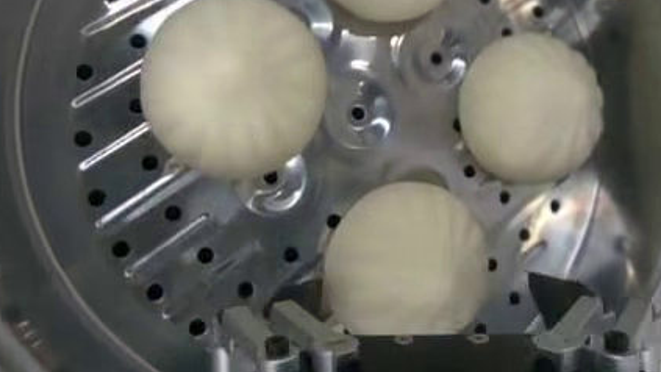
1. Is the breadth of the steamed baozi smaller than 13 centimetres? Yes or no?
yes
